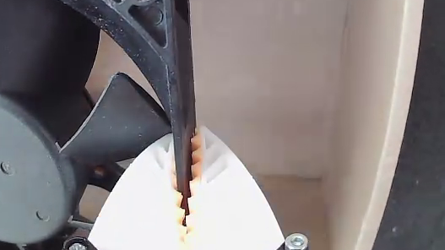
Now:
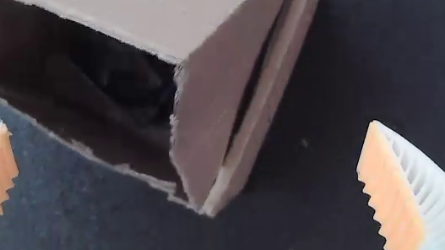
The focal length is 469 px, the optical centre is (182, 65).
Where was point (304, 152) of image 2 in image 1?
hidden
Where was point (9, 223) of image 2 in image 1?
out of view
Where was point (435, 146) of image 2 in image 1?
out of view
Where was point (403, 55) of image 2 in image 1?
out of view
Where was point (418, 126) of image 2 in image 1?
out of view
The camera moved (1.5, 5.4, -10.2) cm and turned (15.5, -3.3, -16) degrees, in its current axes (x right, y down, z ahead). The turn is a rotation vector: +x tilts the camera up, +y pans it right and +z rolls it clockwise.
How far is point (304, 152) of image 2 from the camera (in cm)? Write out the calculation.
Same point in image 1: hidden, so can't triangulate
Depth by eye: about 27.8 cm
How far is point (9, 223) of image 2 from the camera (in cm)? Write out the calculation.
Same point in image 1: out of view, so can't triangulate
Depth by eye: about 33.3 cm
